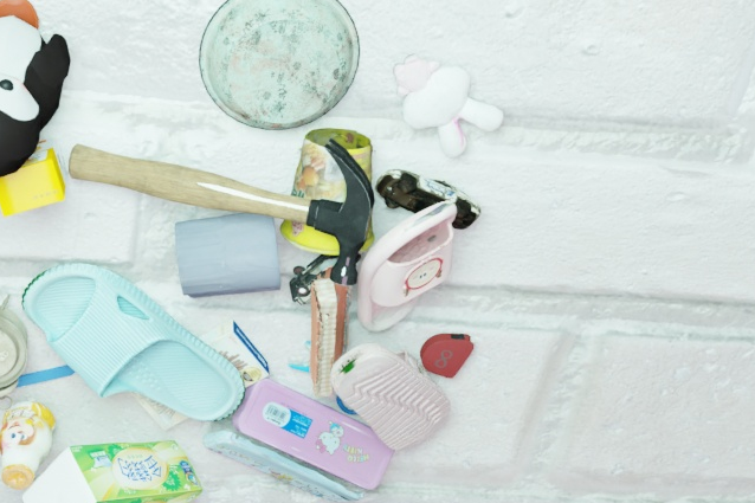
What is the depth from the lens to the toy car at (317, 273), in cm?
118.5
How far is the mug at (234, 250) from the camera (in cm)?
115.6
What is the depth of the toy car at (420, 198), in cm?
114.0
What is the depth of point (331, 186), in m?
1.05
